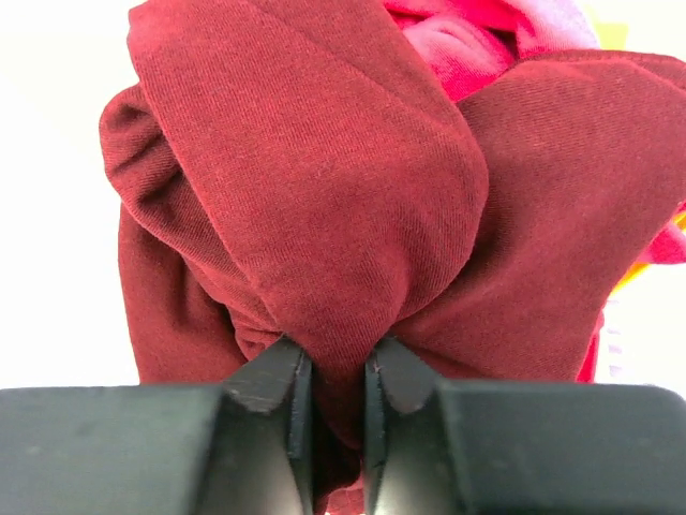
Distance from camera to the maroon t-shirt at pixel (322, 193): does it exceed 200 mm? (yes/no)
Answer: no
How far does pixel (38, 269) lie from the point of view of this shot?
Answer: 213 mm
If I'm looking through this camera, how far away is pixel (401, 68)?
Answer: 103 mm
So how far away from us is pixel (28, 442) in this picture?
Answer: 32 mm
